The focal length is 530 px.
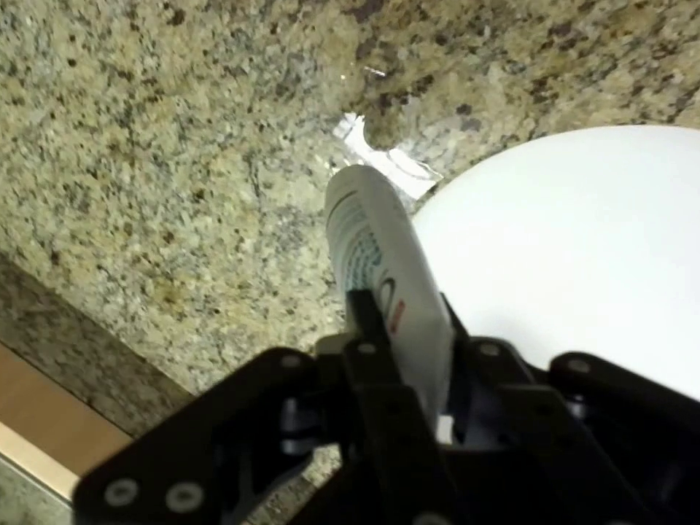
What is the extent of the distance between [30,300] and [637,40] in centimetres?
49.3

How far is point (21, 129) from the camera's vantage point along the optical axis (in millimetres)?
411

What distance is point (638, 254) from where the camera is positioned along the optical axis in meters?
0.39

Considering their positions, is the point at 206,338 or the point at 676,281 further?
the point at 206,338

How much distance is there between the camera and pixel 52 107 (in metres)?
0.40

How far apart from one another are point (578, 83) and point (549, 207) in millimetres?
83

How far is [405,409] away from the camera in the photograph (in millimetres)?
98

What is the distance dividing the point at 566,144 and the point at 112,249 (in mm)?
361

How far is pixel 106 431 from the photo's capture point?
405 millimetres

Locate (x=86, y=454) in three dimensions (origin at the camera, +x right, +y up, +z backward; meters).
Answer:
(-0.196, -0.143, -0.382)

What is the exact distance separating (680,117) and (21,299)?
0.51 metres

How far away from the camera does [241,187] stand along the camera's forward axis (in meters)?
0.41

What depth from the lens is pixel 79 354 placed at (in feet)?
1.45

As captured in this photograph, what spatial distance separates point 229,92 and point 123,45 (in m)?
0.08

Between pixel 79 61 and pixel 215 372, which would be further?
pixel 215 372

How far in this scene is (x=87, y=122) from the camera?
0.40m

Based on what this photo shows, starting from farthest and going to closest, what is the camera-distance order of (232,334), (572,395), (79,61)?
(232,334)
(79,61)
(572,395)

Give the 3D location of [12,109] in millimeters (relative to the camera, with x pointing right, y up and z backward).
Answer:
(-269, 122, -406)

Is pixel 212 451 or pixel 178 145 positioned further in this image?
pixel 178 145

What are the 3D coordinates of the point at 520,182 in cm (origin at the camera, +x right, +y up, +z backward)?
(11.7, 5.5, -38.2)

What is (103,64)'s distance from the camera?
0.38m

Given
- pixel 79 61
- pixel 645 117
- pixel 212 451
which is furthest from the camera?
pixel 79 61

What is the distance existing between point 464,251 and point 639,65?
15.8 cm
